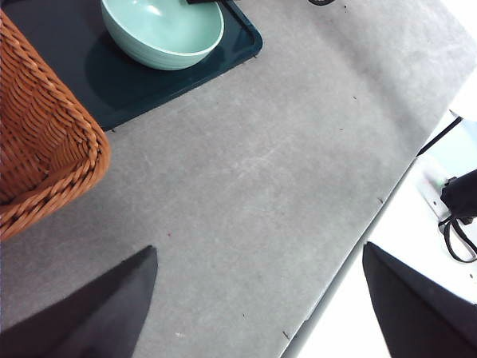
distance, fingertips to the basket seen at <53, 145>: 229 mm
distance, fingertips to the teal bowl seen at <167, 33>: 360 mm
